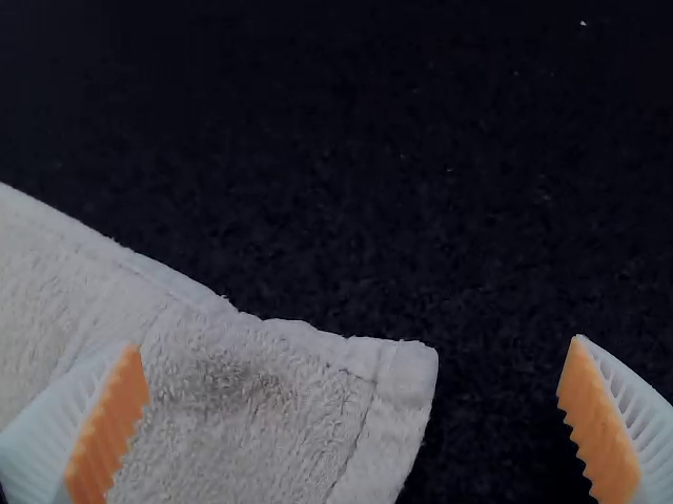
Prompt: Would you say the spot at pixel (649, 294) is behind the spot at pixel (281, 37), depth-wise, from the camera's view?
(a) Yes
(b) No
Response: (b)

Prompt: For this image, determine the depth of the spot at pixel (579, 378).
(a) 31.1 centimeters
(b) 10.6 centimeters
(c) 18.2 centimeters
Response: (b)

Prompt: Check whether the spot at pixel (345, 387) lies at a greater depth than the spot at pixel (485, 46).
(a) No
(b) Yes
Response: (a)

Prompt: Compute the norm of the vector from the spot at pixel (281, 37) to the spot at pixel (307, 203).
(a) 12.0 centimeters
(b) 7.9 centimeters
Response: (b)

